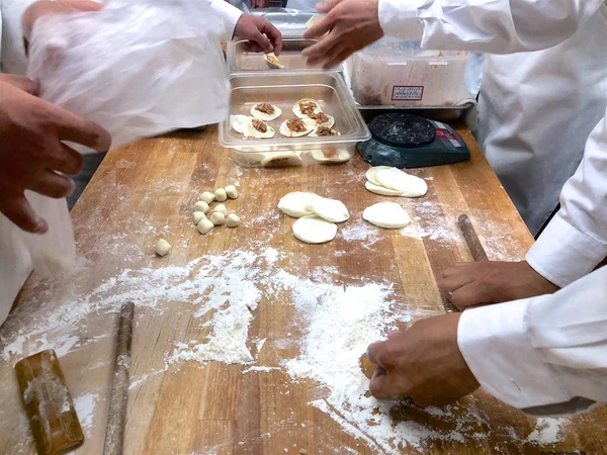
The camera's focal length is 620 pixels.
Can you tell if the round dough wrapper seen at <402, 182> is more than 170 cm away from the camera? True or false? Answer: False
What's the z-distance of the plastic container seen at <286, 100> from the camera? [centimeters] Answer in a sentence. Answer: The camera's distance to the plastic container seen at <286, 100> comes out to 130.5 cm.
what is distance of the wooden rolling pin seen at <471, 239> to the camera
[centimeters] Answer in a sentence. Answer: The range from the camera to the wooden rolling pin seen at <471, 239> is 94.4 cm.
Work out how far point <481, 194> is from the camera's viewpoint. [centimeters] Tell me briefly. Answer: The depth of point <481, 194> is 104.2 cm.
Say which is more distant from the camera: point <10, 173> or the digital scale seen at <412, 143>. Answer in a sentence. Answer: Of point <10, 173> and the digital scale seen at <412, 143>, the more distant from the viewpoint is the digital scale seen at <412, 143>.
